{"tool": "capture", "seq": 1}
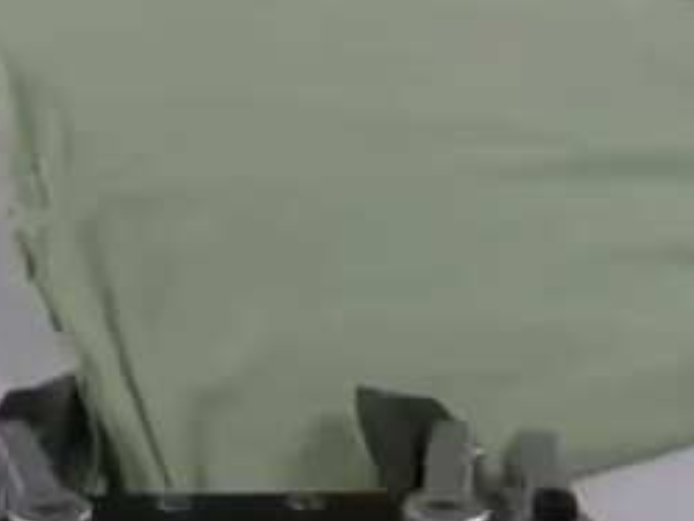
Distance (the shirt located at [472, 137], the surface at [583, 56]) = 15.5 cm.
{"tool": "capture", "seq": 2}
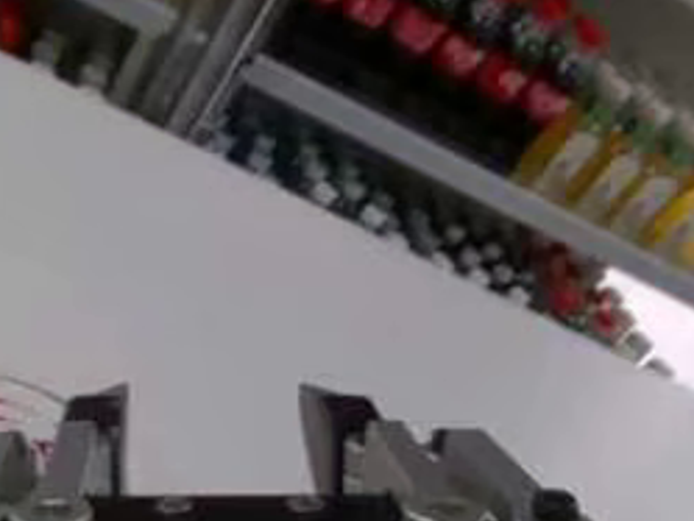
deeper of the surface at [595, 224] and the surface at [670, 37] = The surface at [670, 37].
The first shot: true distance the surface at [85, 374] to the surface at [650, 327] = 18.9 cm.
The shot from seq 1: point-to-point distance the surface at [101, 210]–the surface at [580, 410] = 16.6 cm.
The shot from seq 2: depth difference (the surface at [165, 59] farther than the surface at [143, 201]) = 53.0 cm.
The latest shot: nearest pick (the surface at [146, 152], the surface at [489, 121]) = The surface at [146, 152].
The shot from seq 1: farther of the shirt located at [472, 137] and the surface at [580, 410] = The shirt located at [472, 137].
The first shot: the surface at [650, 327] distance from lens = 33.0 cm.
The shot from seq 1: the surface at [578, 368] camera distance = 30.9 cm.
